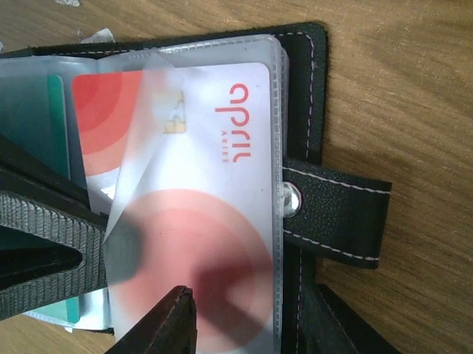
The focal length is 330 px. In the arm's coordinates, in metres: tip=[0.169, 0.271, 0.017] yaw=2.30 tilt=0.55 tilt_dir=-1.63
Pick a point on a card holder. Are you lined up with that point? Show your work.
Card holder: pixel (337, 224)
Going straight down, the gripper lands at: (250, 303)
Error right in the image ≈ 0.025 m
Error up in the image ≈ 0.026 m
Image right, in the arm's axes = (cos(yaw), sin(yaw)) = (cos(2.30), sin(2.30)) = (-0.666, 0.746)
Image up, in the arm's axes = (-sin(yaw), cos(yaw)) = (-0.746, -0.666)
Move = error right × image right + error up × image up = 0.025 × (-0.666, 0.746) + 0.026 × (-0.746, -0.666) = (-0.036, 0.001) m
Goal = tip + move = (0.169, 0.271) + (-0.036, 0.001) = (0.133, 0.272) m
Length of the move = √((-0.036)² + 0.001²) = 0.036 m
Lined up (within 0.02 m)? 0.036 ≥ 0.02, so no
